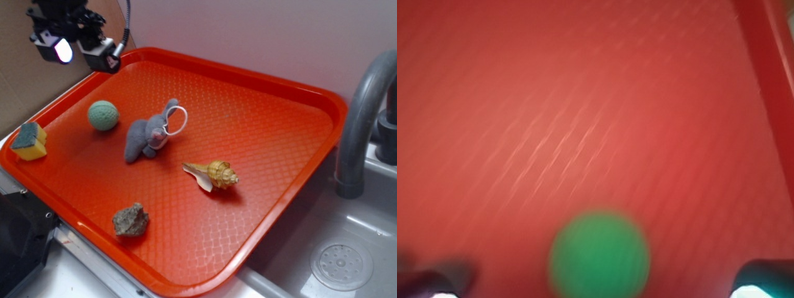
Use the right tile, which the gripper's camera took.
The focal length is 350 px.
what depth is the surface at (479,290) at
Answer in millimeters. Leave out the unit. 165
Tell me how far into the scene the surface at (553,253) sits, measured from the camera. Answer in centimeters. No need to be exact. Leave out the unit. 17
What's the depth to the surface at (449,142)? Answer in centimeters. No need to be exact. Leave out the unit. 18
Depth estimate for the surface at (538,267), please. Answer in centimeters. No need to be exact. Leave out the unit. 17
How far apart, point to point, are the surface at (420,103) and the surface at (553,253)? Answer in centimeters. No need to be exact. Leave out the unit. 10
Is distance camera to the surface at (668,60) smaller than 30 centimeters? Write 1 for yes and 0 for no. 1
